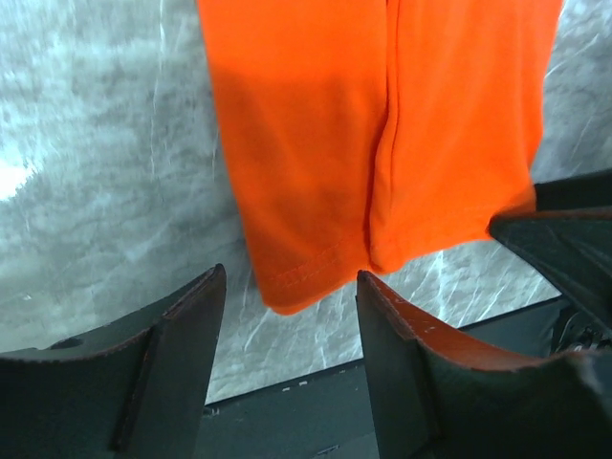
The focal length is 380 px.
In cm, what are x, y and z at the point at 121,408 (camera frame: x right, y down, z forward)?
(-3.4, 3.3, 6.8)

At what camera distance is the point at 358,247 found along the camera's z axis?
185 millimetres

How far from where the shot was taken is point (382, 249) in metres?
0.183

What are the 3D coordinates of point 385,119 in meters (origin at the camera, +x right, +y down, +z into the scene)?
(0.035, -0.048, 0.159)

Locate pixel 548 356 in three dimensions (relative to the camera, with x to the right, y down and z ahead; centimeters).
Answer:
(22.5, 11.4, 34.1)

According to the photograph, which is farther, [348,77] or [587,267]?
[587,267]

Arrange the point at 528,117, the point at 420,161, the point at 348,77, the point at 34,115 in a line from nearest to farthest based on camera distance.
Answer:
1. the point at 34,115
2. the point at 348,77
3. the point at 420,161
4. the point at 528,117

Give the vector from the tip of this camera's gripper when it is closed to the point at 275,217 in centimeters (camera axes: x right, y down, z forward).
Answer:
(-0.7, -2.4, 1.4)

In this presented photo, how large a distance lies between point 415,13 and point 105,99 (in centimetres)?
11.8

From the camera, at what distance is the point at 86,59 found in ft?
0.394

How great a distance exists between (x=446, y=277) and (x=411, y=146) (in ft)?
0.363

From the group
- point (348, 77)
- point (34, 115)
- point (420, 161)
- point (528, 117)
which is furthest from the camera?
point (528, 117)

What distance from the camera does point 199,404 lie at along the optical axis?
11.6cm

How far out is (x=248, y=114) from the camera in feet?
0.467

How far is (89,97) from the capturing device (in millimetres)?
124

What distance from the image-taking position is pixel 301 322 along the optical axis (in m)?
0.203

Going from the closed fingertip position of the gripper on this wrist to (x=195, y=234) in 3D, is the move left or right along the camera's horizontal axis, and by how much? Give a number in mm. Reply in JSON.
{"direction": "left", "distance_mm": 40}

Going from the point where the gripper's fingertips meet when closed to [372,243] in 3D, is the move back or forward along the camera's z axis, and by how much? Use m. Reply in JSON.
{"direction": "forward", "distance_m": 0.033}

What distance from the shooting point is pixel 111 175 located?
136 mm

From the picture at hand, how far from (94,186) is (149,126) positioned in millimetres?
30

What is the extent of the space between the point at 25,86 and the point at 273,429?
0.677ft

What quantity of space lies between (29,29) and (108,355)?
10.7 centimetres

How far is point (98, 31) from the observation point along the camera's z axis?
0.389 ft

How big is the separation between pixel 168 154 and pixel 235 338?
0.097 meters

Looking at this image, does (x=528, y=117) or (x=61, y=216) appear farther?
(x=528, y=117)

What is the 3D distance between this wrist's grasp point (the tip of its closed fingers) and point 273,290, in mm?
29

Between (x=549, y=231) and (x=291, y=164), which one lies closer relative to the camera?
(x=291, y=164)
